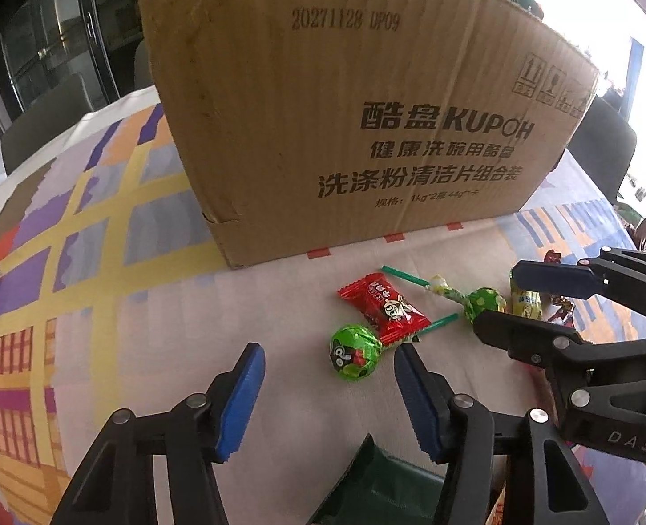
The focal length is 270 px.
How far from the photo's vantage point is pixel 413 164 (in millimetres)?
117

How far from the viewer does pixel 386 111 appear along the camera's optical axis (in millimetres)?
88

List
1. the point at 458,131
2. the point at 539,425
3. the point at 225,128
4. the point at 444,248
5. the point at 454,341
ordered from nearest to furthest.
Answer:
the point at 539,425 < the point at 225,128 < the point at 458,131 < the point at 454,341 < the point at 444,248

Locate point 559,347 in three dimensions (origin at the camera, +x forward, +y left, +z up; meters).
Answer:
(0.071, -0.089, -0.030)

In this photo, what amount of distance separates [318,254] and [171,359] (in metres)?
0.105

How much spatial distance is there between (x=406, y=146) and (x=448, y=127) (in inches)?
0.85

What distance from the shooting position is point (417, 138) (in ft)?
0.337

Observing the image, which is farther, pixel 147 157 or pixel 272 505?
pixel 147 157

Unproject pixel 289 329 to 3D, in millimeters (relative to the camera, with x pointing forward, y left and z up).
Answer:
(138, 18, -35)

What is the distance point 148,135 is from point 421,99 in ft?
1.027

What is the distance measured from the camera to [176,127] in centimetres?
7.2

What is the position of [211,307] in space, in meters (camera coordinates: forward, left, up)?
(0.143, 0.063, -0.024)

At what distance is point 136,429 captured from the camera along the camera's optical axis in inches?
2.23

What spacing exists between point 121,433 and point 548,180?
0.398m

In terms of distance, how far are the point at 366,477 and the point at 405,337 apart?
0.071 metres

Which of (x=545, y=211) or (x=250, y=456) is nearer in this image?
(x=250, y=456)

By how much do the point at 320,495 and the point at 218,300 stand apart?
0.383ft

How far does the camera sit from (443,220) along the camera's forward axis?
0.169 m

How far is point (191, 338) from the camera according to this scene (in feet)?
0.436

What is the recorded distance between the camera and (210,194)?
101 mm

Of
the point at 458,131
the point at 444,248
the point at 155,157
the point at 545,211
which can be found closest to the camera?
the point at 458,131

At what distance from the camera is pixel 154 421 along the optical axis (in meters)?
0.062

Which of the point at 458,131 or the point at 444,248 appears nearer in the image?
the point at 458,131
